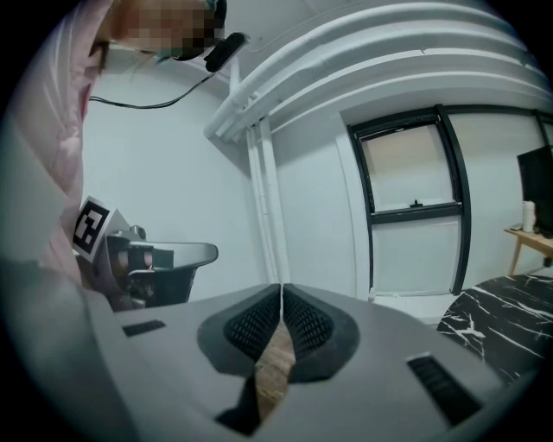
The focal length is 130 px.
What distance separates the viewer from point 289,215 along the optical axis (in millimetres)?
1246

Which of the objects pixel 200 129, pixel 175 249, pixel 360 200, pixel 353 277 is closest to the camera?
pixel 175 249

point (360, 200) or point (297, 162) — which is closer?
point (360, 200)

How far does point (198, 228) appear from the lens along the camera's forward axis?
1.009m

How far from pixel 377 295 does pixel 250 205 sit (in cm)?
169.0

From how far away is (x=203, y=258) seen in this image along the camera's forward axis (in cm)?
13.5

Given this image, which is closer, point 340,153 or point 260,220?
point 340,153

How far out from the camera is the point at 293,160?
114.0 centimetres

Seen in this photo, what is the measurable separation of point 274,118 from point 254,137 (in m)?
0.305

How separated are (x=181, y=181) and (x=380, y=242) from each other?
1.851 m

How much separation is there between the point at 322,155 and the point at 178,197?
4.030ft

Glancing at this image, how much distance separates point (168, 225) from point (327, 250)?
4.281ft

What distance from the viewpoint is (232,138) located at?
53.11 inches

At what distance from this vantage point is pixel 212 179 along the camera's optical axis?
1150mm

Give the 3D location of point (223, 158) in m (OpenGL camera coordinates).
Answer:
(-0.624, 0.659, -1.258)

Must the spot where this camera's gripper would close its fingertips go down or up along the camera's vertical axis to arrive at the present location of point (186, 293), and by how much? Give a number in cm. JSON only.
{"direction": "down", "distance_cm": 4.0}

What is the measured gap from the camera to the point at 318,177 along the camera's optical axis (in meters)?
1.023

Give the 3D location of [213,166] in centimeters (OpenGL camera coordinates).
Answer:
(-67.8, 53.7, -117.0)

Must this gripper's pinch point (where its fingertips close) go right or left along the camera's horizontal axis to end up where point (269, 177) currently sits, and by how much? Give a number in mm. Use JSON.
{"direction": "left", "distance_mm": 95}

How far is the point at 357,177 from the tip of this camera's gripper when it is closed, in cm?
97.8

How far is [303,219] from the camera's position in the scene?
3.792 feet

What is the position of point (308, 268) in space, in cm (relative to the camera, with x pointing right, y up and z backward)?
(25.4, -47.3, -119.6)

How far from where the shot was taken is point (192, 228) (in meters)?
0.969

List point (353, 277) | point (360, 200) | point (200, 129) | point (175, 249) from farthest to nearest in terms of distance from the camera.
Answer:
point (200, 129) > point (353, 277) > point (360, 200) > point (175, 249)

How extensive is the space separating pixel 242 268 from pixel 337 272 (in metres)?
0.933

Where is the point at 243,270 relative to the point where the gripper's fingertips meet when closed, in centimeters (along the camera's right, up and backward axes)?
(-39.8, -48.7, -119.2)

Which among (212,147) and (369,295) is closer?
(369,295)
